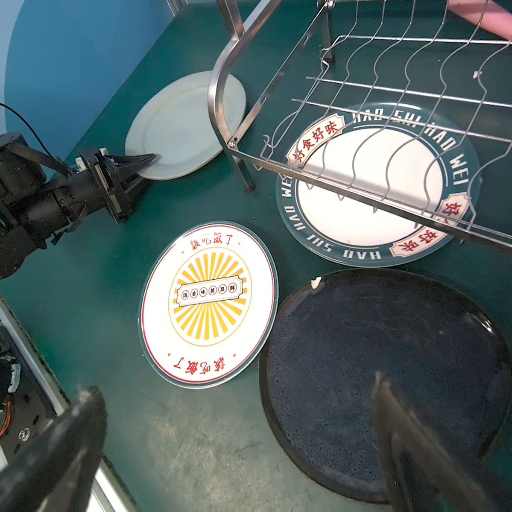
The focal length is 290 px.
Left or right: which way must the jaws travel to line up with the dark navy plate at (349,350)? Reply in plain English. Compared with the jaws, the dark navy plate at (349,350) is off to the right.
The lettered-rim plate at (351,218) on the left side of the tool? No.
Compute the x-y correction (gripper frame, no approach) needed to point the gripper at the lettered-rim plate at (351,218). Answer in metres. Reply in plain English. The sideways and vertical offset from the gripper's axis to the lettered-rim plate at (351,218) is 0.134 m right and 0.040 m down.
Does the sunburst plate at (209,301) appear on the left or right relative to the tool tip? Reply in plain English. Relative to the gripper, the sunburst plate at (209,301) is on the left.
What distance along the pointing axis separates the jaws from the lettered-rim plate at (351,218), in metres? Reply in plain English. Ignoring sideways offset, the lettered-rim plate at (351,218) is ahead of the fingertips along the gripper's pointing direction by 0.226 m.
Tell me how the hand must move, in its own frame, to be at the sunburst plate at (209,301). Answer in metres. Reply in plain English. In the end effector's own frame, reaching the sunburst plate at (209,301) takes a move of 0.023 m left, 0.132 m down and 0.211 m forward.
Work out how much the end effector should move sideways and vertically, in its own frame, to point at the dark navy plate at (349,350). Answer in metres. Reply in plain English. The sideways and vertical offset from the gripper's axis to the dark navy plate at (349,350) is 0.112 m right and 0.123 m down.
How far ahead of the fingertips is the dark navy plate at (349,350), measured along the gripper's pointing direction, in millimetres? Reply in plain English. Projected onto the approach axis, the distance from the fingertips to the dark navy plate at (349,350) comes to 131 mm.
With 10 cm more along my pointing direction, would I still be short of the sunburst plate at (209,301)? Yes.
